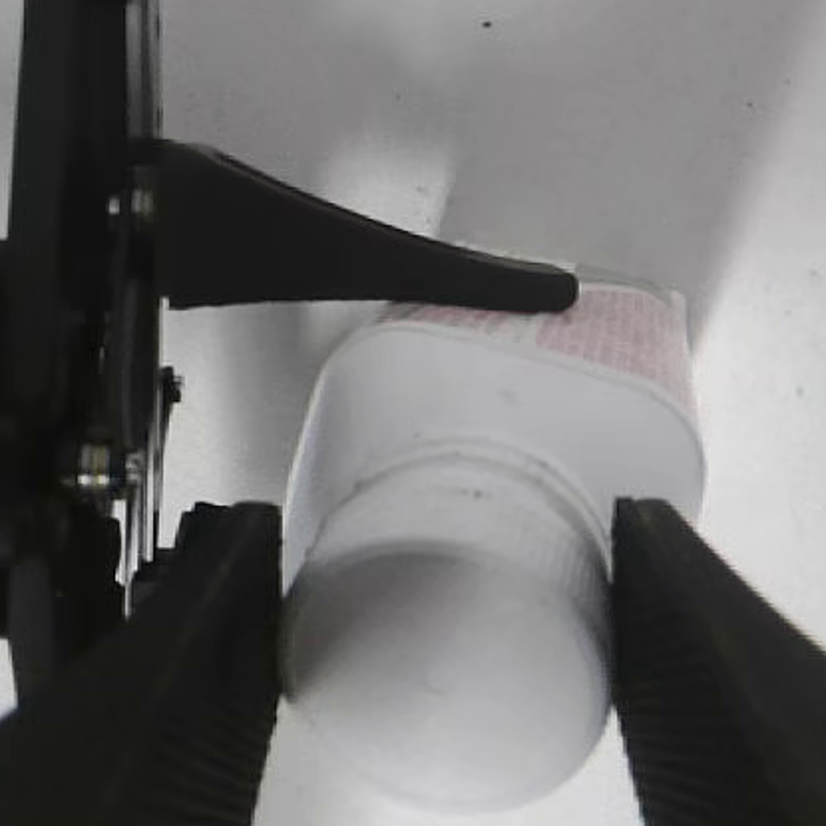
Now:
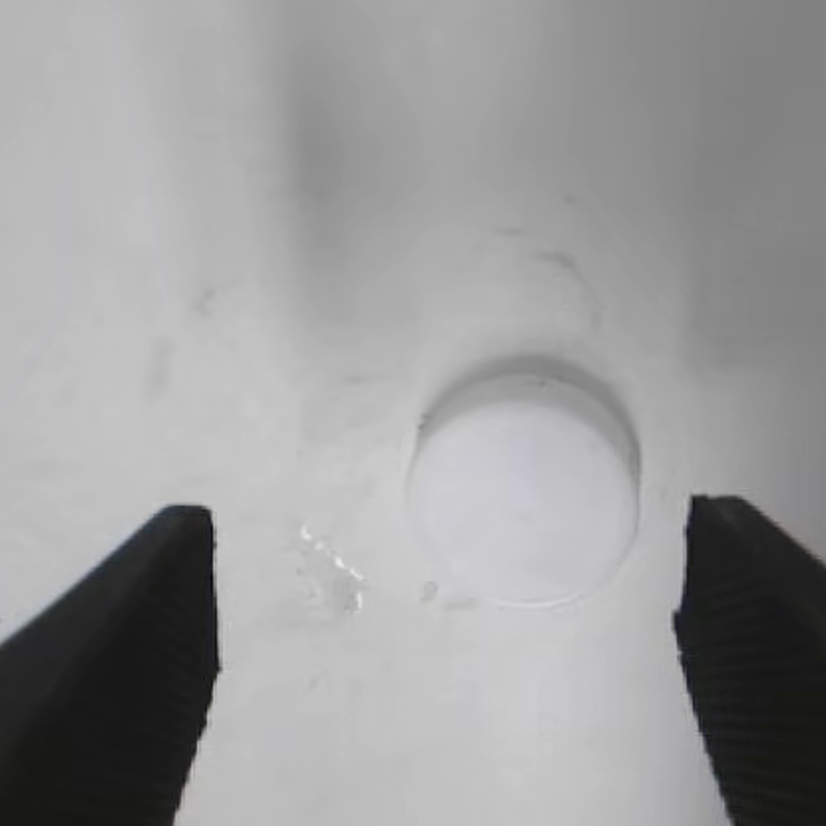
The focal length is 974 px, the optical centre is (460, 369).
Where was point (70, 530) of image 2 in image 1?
out of view
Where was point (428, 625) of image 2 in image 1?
out of view
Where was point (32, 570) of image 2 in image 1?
out of view
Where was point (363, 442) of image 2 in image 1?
out of view
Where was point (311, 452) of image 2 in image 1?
out of view
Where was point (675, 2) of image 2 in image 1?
out of view
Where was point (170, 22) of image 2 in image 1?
out of view
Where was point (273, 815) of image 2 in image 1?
out of view
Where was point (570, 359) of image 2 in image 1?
out of view
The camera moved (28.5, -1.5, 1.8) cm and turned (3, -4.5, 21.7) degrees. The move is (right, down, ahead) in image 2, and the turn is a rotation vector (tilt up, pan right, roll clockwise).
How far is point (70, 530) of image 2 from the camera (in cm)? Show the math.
Match in image 1: out of view, so can't triangulate
Estimated depth ≈ 17.7 cm
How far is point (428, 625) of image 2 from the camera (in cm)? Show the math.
Match in image 1: out of view, so can't triangulate
Estimated depth ≈ 17.1 cm
